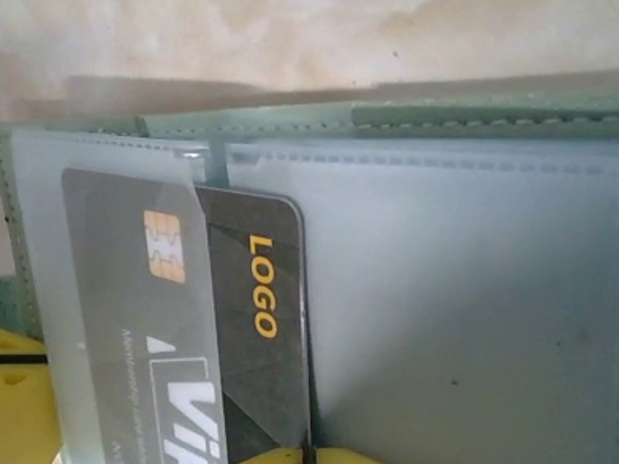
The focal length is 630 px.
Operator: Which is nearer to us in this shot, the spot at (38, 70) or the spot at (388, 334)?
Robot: Of the spot at (38, 70) and the spot at (388, 334), the shallower in depth is the spot at (388, 334).
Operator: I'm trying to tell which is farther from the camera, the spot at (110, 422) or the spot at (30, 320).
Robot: Comparing the spot at (30, 320) and the spot at (110, 422), the more distant object is the spot at (30, 320).
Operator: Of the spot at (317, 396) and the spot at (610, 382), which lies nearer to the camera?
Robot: Weighing the spot at (317, 396) against the spot at (610, 382) for camera distance, the nearer is the spot at (610, 382).
